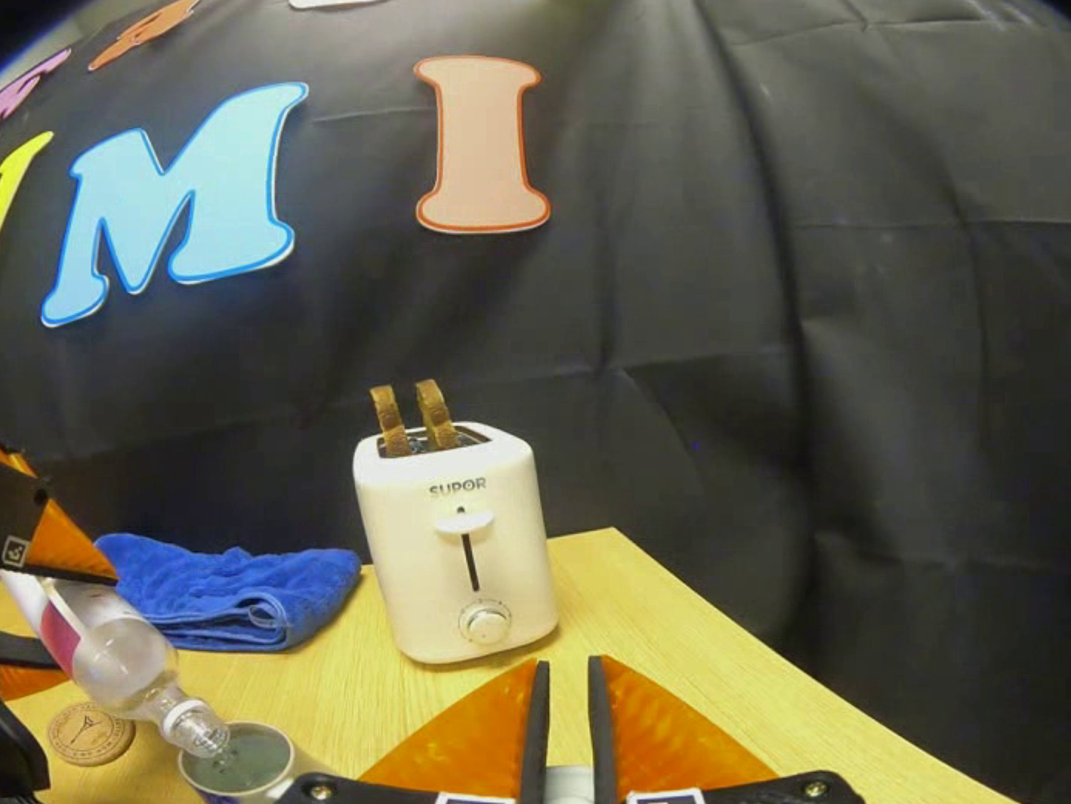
**In the wrist camera image, does the blue towel seen at column 233, row 604 need to be moved right or left to be at the toaster?**
Right

**Would a 7 centimeters gap between the fingers be too small for the toaster?**
Yes

